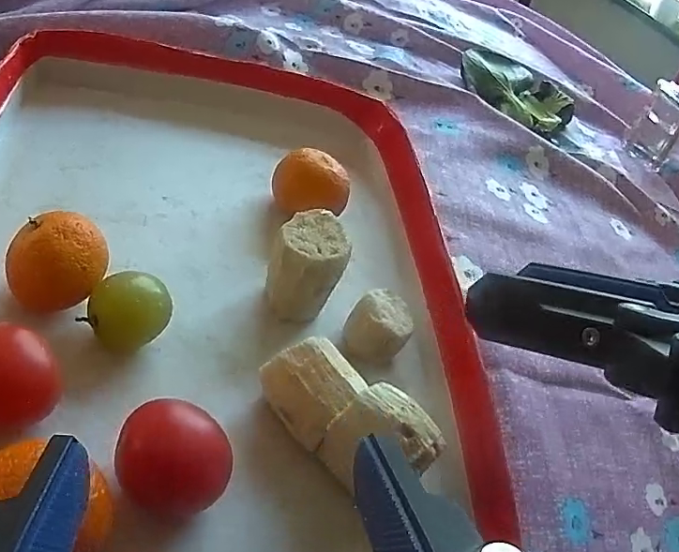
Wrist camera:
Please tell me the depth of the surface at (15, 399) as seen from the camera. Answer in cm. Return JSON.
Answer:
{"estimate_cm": 13.7}
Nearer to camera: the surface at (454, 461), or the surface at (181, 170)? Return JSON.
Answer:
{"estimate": "surface at (454, 461)"}
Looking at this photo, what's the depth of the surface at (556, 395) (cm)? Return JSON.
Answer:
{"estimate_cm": 25.6}
